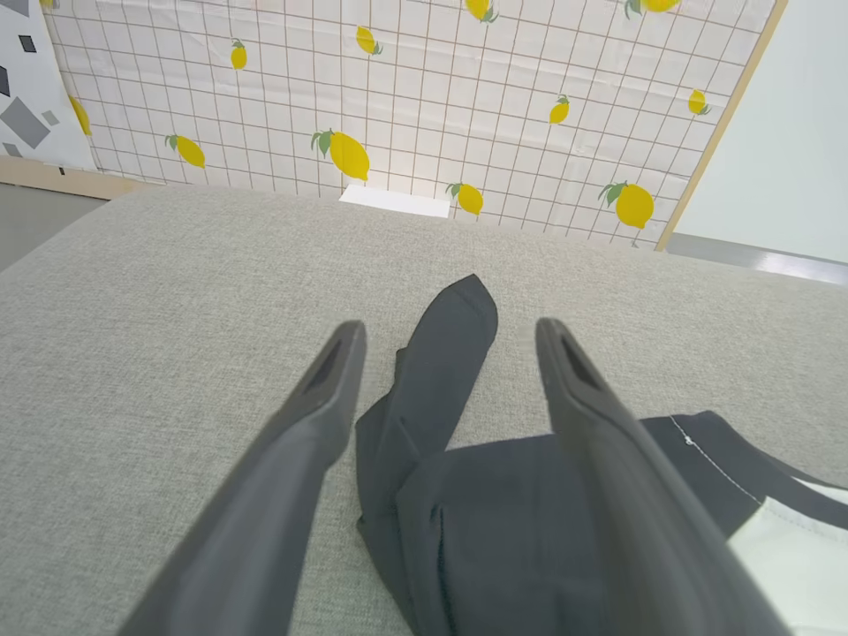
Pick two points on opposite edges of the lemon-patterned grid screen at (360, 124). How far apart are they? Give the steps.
True span ≈ 118.7 cm
Edge pixels: (91, 124), (725, 124)
Span in the image = 725 − 91 = 634 px
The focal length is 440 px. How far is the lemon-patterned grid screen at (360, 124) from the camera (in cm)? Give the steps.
Distance = focal length × true span ÷ span in the image = 440 × 118.7 ÷ 634 = 82.4 cm
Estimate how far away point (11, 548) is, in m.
0.158
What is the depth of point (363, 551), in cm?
17.1
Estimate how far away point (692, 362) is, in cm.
27.7
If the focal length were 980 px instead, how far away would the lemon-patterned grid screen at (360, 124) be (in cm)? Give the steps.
Distance = focal length × true span ÷ span in the image = 980 × 118.7 ÷ 634 = 183.5 cm
